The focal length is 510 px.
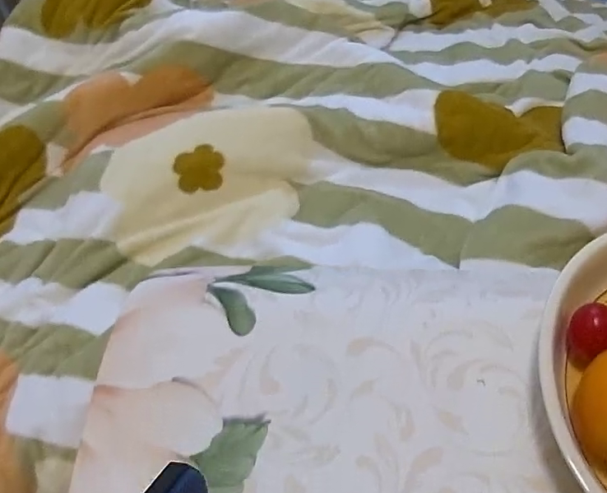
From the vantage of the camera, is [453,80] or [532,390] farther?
[453,80]

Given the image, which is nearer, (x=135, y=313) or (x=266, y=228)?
(x=135, y=313)

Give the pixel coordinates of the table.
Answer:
(393, 479)

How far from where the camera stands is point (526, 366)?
0.232 m

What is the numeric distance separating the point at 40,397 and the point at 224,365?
34.7 centimetres

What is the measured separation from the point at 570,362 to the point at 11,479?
1.835ft

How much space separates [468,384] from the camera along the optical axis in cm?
23.1

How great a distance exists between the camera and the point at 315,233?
0.561 metres

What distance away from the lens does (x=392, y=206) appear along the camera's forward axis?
56.8 centimetres

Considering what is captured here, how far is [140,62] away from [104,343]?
1.451 feet

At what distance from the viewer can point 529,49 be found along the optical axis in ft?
2.528

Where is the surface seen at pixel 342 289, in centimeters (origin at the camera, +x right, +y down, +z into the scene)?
(2.2, 2.4, 28.6)

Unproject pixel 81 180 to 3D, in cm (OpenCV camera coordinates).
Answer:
(-31.4, -9.9, 66.3)

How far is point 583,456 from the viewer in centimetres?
18.0

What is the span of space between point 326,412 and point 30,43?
0.927m

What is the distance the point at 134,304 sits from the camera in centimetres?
29.8

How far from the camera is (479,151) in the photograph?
0.594m

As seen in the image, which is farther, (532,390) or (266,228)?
(266,228)
